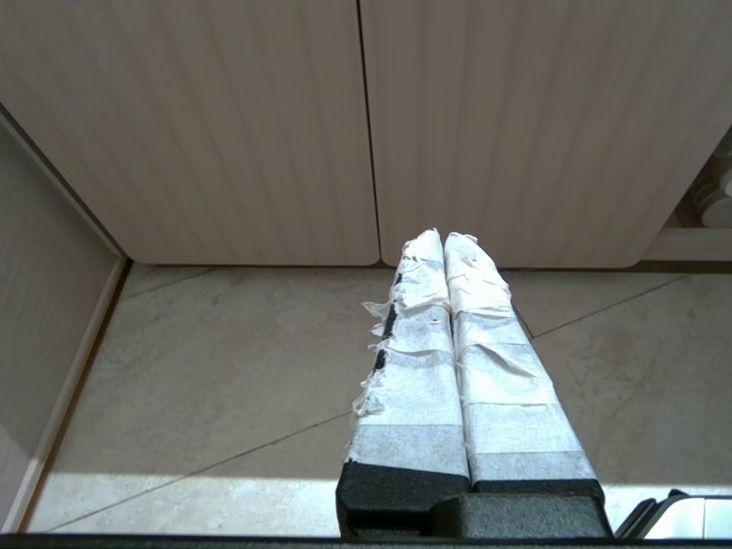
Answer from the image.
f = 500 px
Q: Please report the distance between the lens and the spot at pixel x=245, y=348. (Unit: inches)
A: approx. 33.7 inches
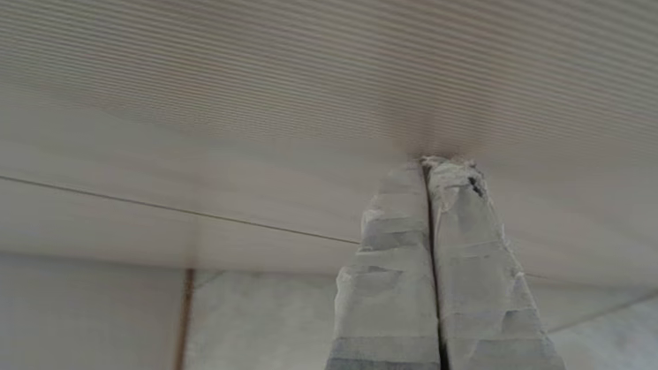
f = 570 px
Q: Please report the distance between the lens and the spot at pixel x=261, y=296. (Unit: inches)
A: approx. 46.5 inches
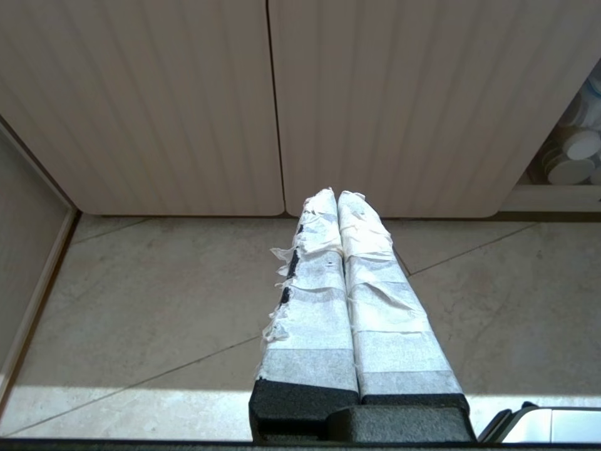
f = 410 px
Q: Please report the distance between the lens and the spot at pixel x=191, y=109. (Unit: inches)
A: approx. 24.5 inches
